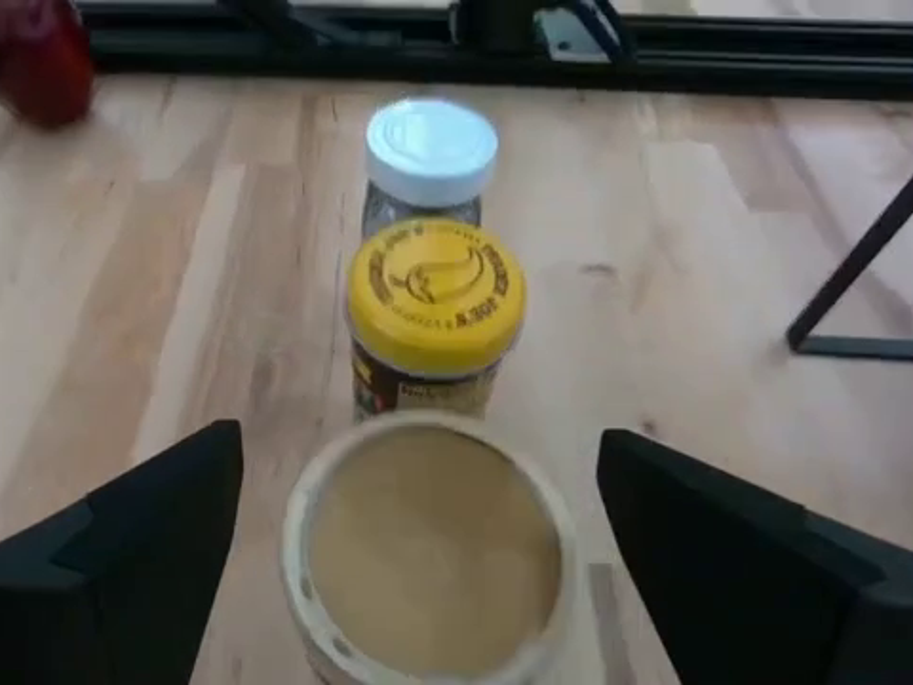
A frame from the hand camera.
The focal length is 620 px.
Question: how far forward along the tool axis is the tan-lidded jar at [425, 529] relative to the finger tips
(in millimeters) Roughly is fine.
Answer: 17mm.

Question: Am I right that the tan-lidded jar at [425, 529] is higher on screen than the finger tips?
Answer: No.

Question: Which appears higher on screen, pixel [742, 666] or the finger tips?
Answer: The finger tips.

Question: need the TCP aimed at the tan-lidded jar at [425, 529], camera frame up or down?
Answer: Down.

